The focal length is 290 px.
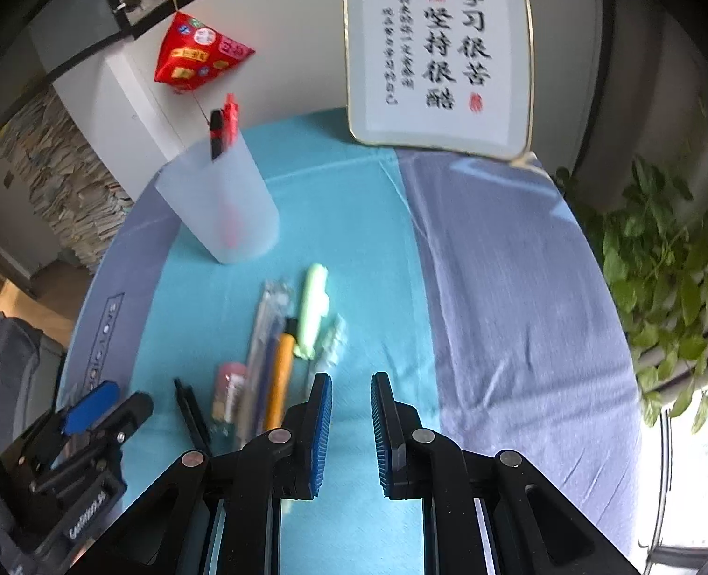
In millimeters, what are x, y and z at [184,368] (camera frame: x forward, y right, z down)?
(186, -130, 60)

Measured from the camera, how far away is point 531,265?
0.179 metres

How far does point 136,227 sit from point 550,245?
48.8 centimetres

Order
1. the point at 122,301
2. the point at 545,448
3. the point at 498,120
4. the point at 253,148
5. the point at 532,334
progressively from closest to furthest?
1. the point at 545,448
2. the point at 532,334
3. the point at 498,120
4. the point at 122,301
5. the point at 253,148

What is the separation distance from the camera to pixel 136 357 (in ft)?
0.659

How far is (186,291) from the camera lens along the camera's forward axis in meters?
0.228

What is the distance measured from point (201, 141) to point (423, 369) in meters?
0.235

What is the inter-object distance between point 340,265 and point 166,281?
0.587 feet

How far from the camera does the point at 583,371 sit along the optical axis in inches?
5.17

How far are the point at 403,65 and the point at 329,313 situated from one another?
0.254m

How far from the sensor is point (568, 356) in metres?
0.140

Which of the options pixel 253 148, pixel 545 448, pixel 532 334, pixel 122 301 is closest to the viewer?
pixel 545 448

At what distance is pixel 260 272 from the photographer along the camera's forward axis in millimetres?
221

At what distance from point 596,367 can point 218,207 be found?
27.6 cm

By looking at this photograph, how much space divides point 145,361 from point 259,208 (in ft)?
0.540

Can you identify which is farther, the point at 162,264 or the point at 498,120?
the point at 162,264

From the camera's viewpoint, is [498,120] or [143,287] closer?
[498,120]

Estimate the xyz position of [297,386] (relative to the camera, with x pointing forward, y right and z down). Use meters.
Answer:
(0.164, -0.034, 0.060)

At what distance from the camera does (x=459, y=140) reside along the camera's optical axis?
0.249m

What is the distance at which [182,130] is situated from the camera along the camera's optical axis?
22.24 inches

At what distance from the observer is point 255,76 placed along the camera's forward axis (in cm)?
47.2

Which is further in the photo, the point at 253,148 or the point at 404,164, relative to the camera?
the point at 253,148

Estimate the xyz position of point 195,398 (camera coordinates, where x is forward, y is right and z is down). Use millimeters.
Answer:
(170, -112, 77)
